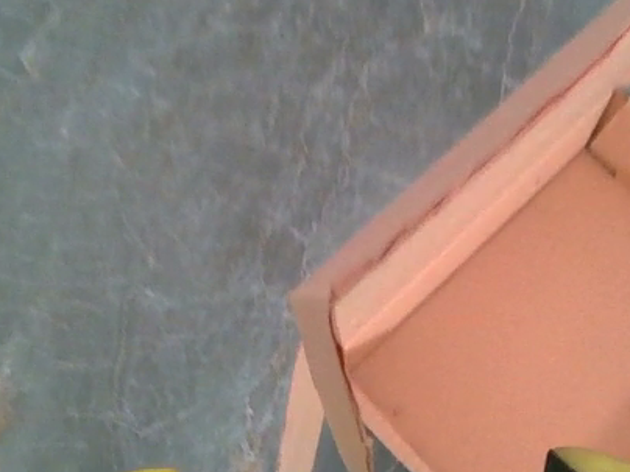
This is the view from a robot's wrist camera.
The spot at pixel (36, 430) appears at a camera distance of 23.5 cm.
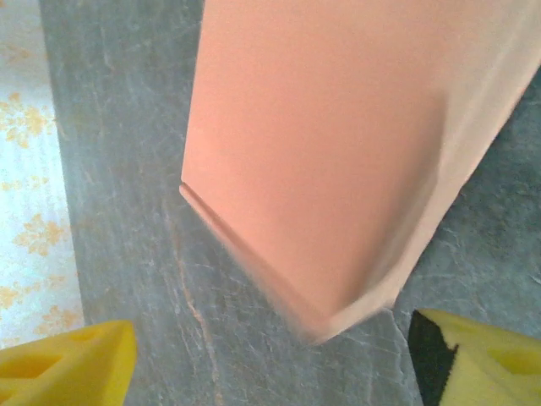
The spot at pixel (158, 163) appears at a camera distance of 25.5 cm.
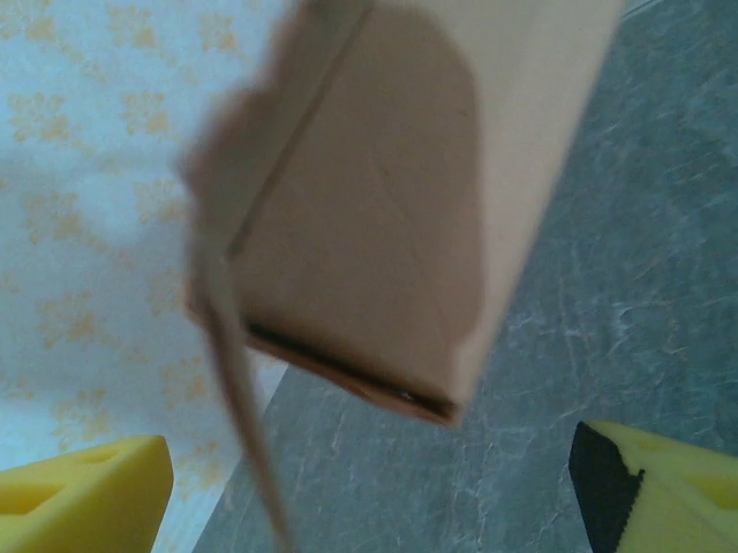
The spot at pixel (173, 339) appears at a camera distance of 46.9 cm.
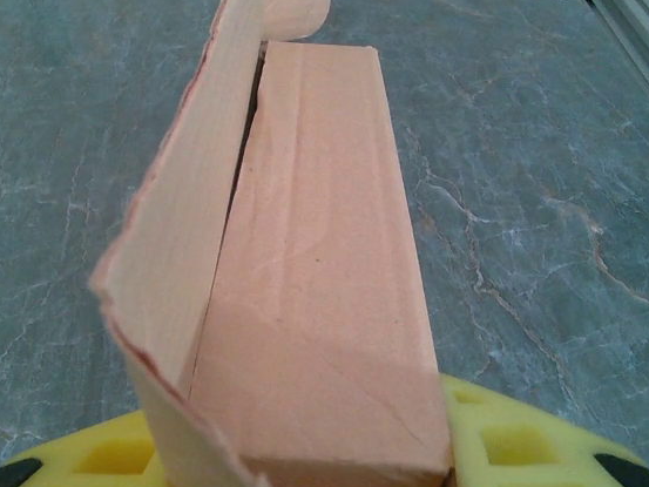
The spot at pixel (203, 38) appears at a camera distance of 39.1 cm.
